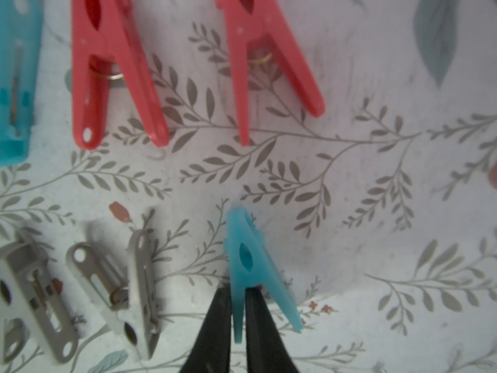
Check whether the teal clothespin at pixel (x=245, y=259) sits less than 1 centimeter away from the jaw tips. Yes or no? No
